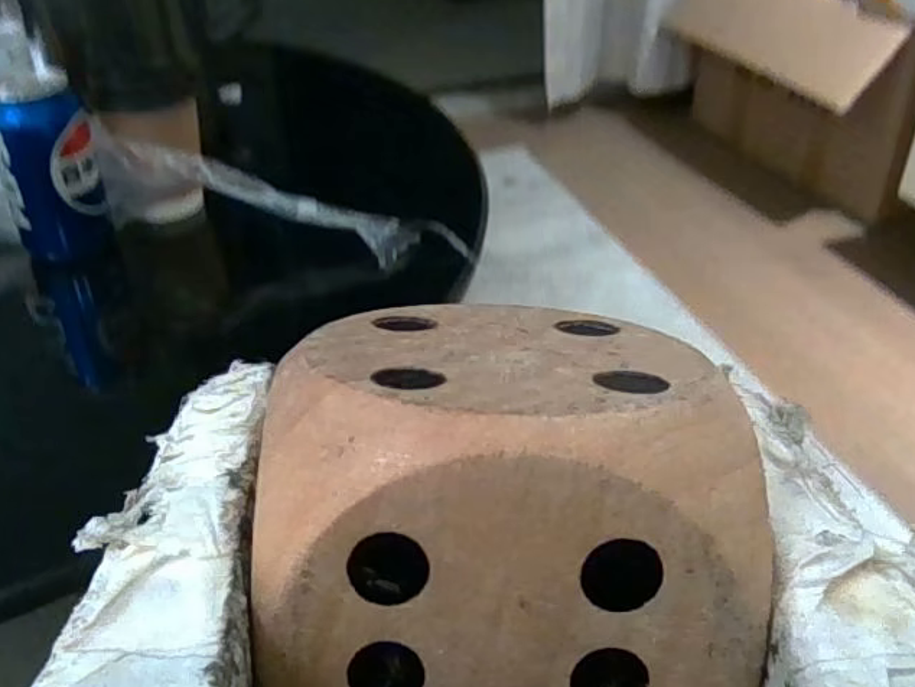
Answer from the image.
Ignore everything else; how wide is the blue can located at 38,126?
approximately 6.1 cm
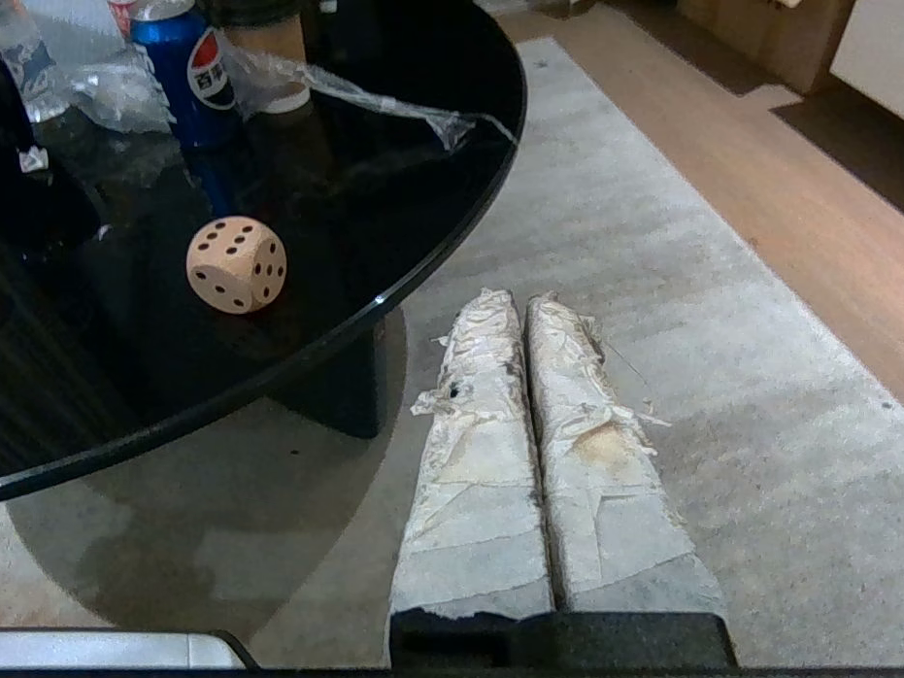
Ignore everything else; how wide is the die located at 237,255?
approximately 6.4 cm
